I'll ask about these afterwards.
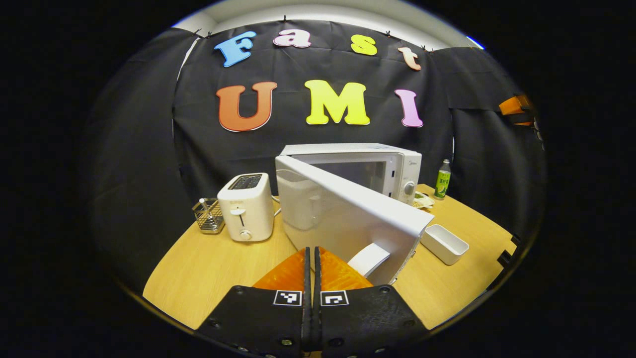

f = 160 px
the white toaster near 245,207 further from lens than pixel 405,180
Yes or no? No.
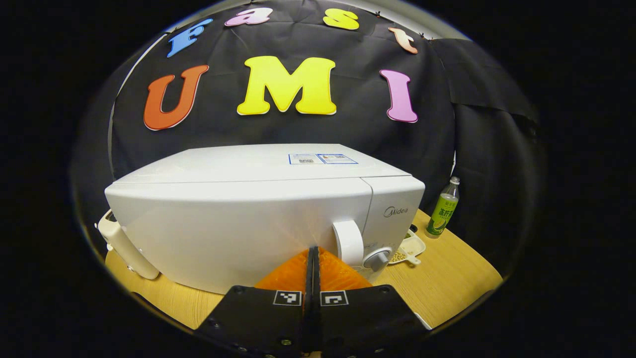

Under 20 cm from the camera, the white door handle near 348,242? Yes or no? Yes.
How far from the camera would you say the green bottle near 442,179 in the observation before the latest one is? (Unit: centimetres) Roughly 55.0 cm.
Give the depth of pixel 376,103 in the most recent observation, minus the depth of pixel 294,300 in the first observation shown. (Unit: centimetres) 47.4 cm.
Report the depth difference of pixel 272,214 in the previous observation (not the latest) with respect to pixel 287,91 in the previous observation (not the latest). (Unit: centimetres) Roughly -20.4 cm.
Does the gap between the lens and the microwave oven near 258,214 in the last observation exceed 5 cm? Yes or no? Yes.
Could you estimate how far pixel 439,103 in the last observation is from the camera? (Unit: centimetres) Roughly 53.1 cm.
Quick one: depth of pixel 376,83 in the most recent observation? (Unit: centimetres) Roughly 50.8 cm.
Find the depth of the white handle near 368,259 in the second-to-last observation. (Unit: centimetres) Roughly 11.3 cm.
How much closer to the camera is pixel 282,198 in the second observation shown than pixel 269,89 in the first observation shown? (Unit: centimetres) 53.9 cm.
